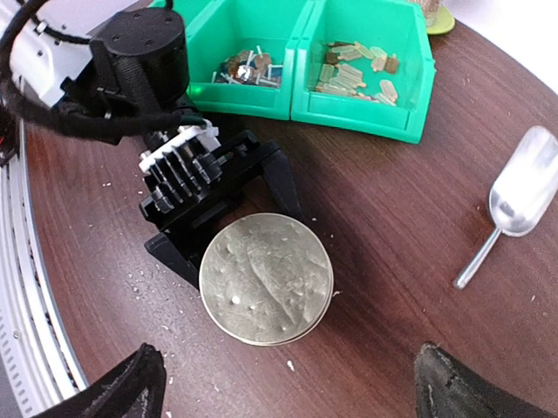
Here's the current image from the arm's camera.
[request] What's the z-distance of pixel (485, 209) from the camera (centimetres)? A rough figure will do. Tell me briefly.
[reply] From the viewpoint of this photo, pixel (485, 209) is 24 cm away.
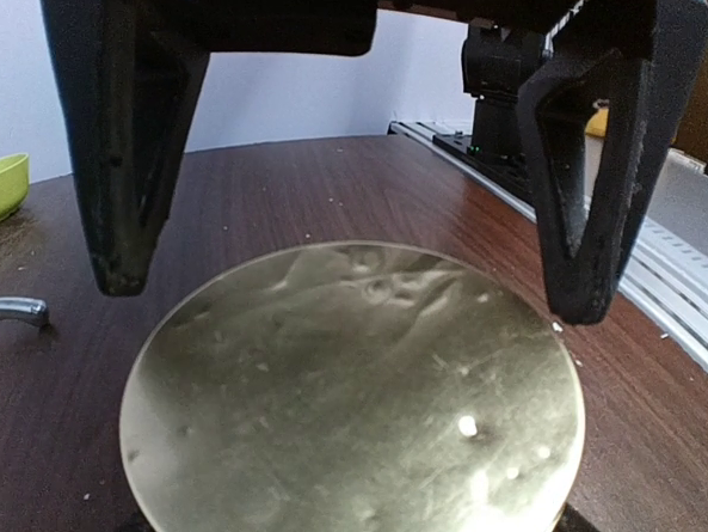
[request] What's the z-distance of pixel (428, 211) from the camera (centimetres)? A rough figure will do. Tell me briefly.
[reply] From the viewpoint of this photo, pixel (428, 211) is 30 cm away.
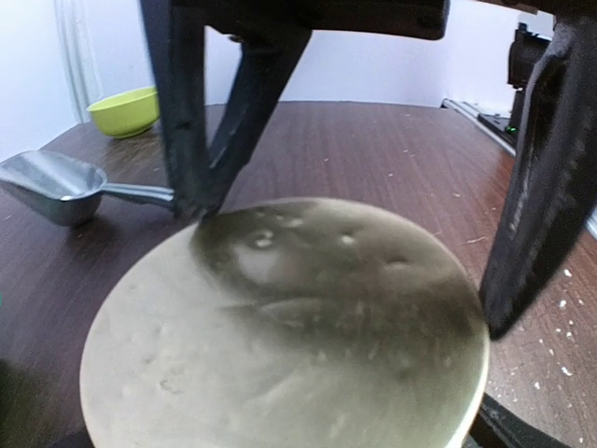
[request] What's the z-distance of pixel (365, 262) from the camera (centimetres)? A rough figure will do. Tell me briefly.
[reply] From the viewpoint of this photo, pixel (365, 262) is 7 cm away.
